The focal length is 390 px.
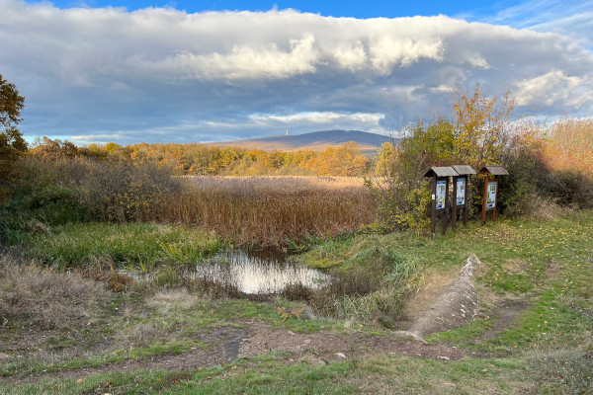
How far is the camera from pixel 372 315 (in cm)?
657

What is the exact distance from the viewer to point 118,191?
47.6 ft

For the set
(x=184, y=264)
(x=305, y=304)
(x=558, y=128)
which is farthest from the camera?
(x=558, y=128)

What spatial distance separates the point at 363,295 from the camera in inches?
300

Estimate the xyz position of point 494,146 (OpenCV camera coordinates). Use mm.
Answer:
(6833, -1755, 13617)

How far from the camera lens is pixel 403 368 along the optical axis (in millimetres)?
3922

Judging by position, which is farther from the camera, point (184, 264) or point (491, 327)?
point (184, 264)

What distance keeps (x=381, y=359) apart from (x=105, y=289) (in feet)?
18.6

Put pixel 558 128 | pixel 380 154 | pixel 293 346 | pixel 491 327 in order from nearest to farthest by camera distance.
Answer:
pixel 293 346 → pixel 491 327 → pixel 380 154 → pixel 558 128

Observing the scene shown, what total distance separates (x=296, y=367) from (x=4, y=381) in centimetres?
283

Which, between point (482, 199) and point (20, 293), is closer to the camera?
point (20, 293)

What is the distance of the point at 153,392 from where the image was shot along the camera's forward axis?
3396 mm

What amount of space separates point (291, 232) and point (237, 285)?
4.76 metres

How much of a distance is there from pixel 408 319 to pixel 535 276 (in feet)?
10.7

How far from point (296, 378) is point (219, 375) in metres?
0.75

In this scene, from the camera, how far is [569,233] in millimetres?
11445

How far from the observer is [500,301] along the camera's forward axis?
709cm

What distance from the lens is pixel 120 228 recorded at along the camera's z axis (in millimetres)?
13148

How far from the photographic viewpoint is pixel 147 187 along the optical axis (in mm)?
15078

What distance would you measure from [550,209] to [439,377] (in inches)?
514

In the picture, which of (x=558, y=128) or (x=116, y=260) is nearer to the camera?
(x=116, y=260)

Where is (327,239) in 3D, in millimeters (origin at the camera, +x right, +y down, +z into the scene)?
(1011, 1364, 12828)

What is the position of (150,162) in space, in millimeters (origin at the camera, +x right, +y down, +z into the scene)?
(-6396, -1539, 17328)
